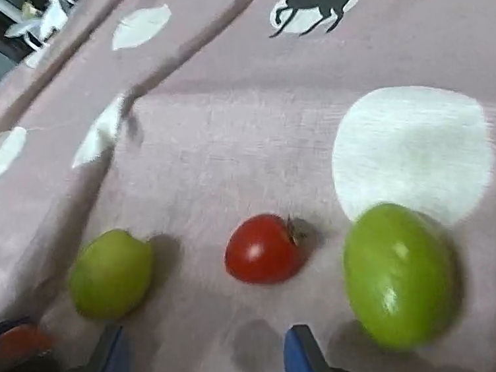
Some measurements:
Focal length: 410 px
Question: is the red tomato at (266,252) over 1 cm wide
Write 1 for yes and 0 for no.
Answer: 1

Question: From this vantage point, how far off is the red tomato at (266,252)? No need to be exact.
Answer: Around 6 in

